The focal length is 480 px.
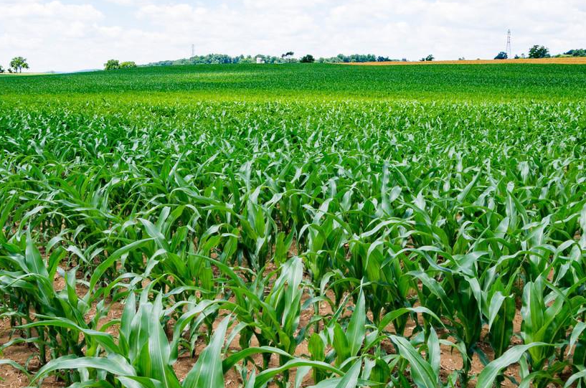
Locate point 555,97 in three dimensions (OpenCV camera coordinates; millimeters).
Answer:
(13295, -4998, 25337)

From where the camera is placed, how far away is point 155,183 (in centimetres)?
447

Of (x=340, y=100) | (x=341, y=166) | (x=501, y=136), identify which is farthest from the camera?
(x=340, y=100)

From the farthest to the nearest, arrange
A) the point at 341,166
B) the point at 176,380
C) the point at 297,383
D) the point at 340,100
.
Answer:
the point at 340,100 → the point at 341,166 → the point at 297,383 → the point at 176,380

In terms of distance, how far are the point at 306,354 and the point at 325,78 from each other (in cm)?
4463

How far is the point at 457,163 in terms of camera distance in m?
6.32

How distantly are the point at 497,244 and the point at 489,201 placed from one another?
101 cm

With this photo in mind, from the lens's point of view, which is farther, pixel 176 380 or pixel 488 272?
pixel 488 272

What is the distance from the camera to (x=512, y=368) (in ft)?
10.9

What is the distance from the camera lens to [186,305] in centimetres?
317

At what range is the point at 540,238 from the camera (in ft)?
10.7

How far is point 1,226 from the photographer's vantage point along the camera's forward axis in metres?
3.25

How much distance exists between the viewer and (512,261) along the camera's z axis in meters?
3.25

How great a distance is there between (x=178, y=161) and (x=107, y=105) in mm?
13640

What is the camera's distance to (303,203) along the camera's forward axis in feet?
15.4

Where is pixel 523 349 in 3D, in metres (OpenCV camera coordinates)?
(0.91, 0.61, 2.04)

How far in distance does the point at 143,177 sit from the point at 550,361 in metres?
3.59

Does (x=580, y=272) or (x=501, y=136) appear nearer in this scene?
(x=580, y=272)

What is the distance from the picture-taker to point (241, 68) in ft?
210

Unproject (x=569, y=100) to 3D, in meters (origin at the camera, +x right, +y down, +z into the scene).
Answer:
(12.33, -4.27, 22.34)

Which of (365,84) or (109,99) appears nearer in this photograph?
(109,99)

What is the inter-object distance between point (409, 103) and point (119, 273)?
15.7 metres

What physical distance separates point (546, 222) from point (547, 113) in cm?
1247
